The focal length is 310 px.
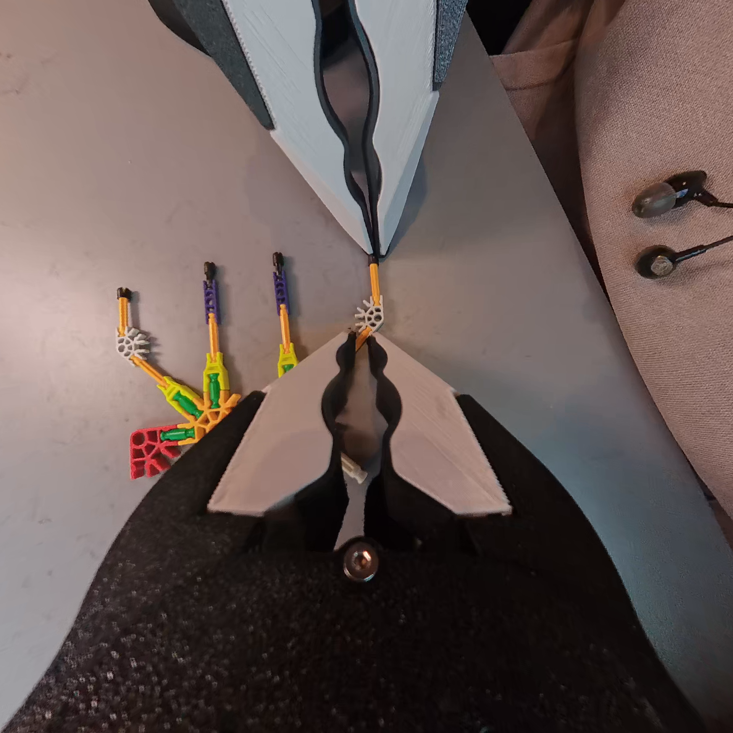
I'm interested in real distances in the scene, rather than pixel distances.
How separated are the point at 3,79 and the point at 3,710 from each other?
33.1cm

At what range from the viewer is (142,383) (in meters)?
0.158

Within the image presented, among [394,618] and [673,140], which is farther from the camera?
[673,140]

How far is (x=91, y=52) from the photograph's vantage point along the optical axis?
0.578 ft

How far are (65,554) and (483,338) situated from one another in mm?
232

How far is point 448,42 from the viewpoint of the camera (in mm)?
95

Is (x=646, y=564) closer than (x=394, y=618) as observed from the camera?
No

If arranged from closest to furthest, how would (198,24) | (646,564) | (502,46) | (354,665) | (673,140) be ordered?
(354,665), (198,24), (673,140), (646,564), (502,46)

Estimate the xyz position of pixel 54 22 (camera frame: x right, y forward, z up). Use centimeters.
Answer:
(-18.2, 17.9, 20.0)

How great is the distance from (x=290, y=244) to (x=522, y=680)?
0.172 metres

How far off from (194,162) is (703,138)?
0.738 ft

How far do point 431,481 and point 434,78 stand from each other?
4.94 inches

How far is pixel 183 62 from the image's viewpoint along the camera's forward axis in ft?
0.569

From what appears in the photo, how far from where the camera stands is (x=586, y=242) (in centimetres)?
15.8

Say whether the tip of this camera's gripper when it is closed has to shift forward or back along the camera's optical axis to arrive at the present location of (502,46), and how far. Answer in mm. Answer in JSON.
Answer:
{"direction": "forward", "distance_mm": 46}

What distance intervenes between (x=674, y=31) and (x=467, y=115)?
0.259 feet

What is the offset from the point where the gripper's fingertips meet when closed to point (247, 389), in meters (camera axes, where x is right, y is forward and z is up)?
(-0.060, 0.003, -0.026)

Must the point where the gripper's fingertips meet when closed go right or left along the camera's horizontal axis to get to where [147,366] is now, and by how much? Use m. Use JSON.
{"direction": "left", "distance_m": 0.110}

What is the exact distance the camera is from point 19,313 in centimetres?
16.4

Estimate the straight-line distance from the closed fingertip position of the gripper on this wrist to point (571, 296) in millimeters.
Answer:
104

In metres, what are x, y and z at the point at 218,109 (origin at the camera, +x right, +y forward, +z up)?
(-0.082, 0.170, 0.142)

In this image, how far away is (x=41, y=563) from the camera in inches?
5.94

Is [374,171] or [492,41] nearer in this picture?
[374,171]

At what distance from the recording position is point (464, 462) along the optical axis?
74mm

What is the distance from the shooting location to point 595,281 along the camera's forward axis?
0.501 ft

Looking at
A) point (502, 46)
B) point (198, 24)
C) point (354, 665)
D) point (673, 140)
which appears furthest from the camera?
point (502, 46)

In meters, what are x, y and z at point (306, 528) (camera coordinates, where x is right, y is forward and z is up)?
(-0.014, 0.070, -0.037)
